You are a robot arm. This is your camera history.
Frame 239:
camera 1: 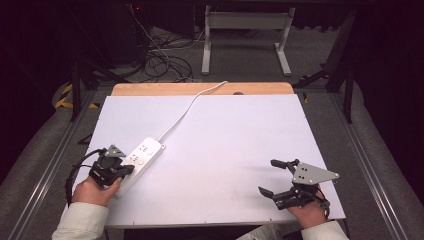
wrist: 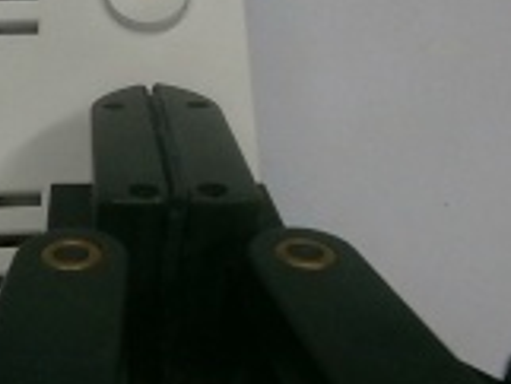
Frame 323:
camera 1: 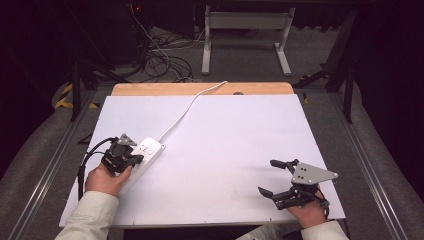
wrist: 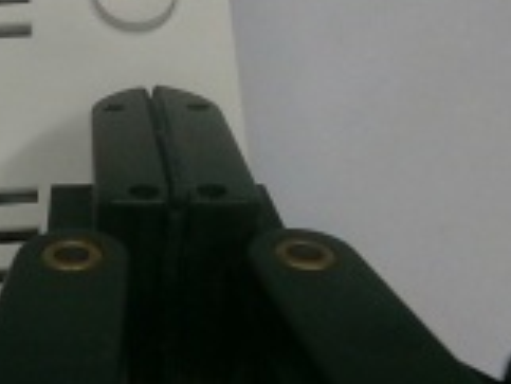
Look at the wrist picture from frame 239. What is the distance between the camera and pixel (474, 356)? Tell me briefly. Looks like 149 millimeters.
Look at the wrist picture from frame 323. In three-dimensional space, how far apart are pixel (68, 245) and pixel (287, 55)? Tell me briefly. Just about 96 millimeters.
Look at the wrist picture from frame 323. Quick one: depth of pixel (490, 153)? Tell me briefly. Approximately 162 millimeters.
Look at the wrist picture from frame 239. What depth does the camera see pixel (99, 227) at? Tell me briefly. Looks like 79 millimeters.
